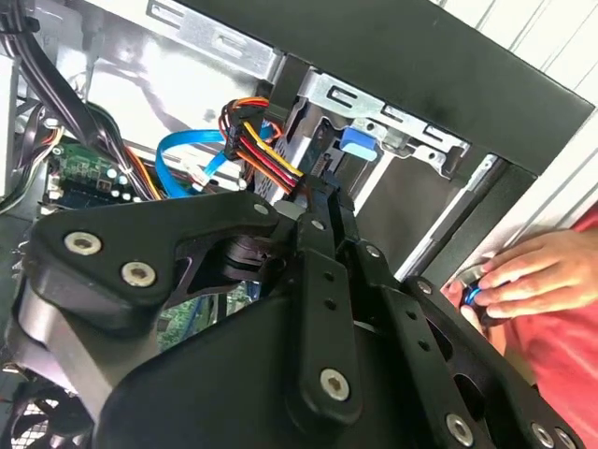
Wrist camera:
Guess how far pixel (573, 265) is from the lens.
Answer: That's 40.3 cm.
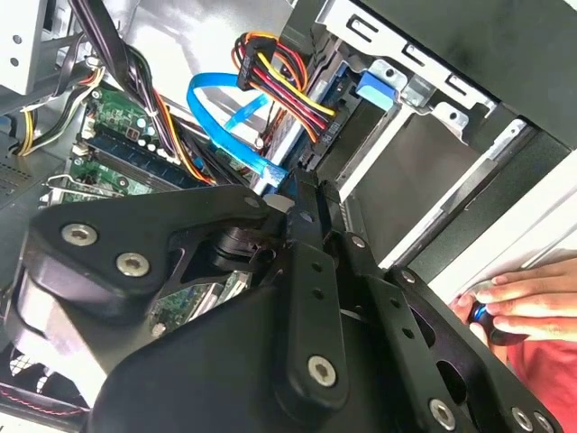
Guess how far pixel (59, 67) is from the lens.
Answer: That's 24.4 cm.
